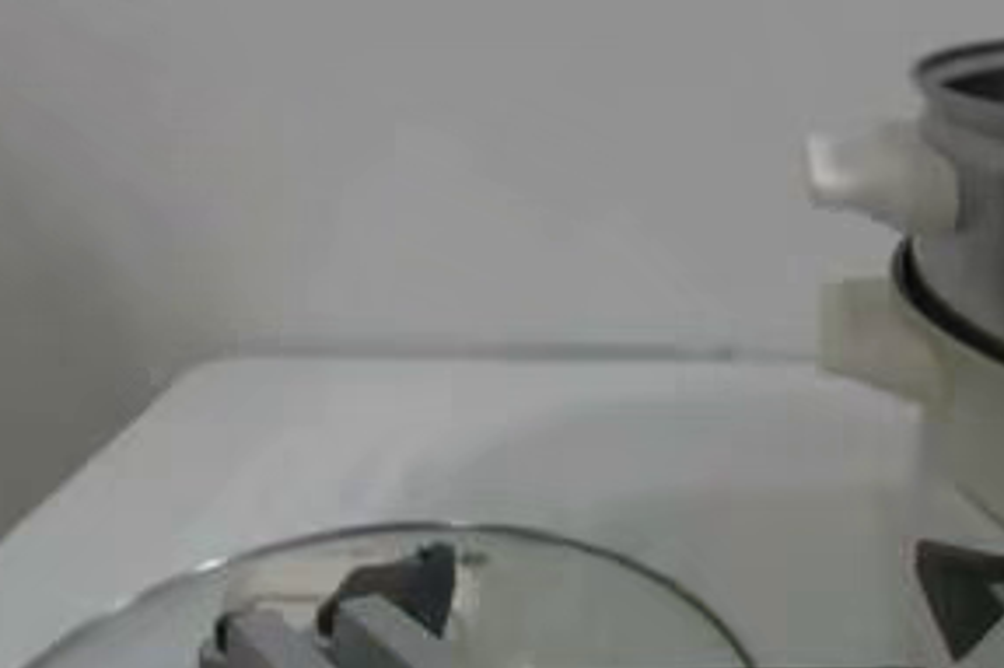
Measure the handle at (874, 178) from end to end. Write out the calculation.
True span: about 4.6 cm
Edge pixels: (809, 178), (956, 178)
Span in the image = 956 - 809 = 147 px
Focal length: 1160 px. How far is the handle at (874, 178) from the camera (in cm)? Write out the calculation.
Depth = focal length * true span / span in the image = 1160 * 4.6 / 147 = 36.3 cm
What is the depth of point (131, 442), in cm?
63.6
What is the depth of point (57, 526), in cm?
55.0
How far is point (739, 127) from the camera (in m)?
0.689
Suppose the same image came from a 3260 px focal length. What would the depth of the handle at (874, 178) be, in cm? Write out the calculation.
Depth = focal length * true span / span in the image = 3260 * 4.6 / 147 = 102.0 cm
